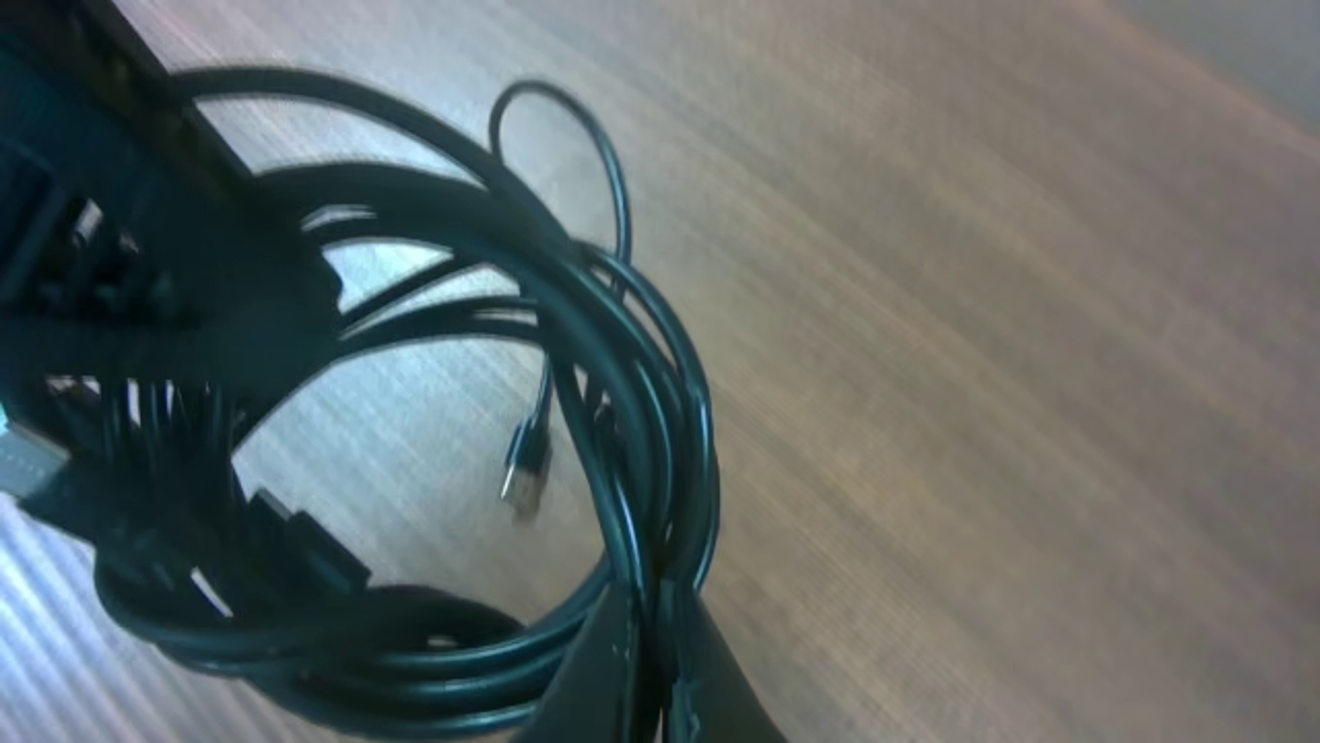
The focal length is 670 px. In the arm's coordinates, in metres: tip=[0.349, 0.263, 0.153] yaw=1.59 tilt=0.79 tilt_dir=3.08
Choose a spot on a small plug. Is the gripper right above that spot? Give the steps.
Small plug: pixel (524, 481)
Spot straight below the gripper: (616, 617)
Offset right in the picture ~ -0.037 m
Offset up in the picture ~ 0.049 m
Picture right, in the arm's axes = (cos(yaw), sin(yaw)) = (cos(1.59), sin(1.59)) = (-0.019, 1.000)
Picture up, in the arm's axes = (-sin(yaw), cos(yaw)) = (-1.000, -0.019)
Move = offset right * picture right + offset up * picture up = -0.037 * (-0.019, 1.000) + 0.049 * (-1.000, -0.019) = (-0.048, -0.038) m
New position = tip + move = (0.349, 0.263) + (-0.048, -0.038) = (0.301, 0.225) m
Length of the move = sqrt((-0.048)**2 + (-0.038)**2) = 0.061 m
Lined up (within 0.02 m)? 0.061 >= 0.02, so no
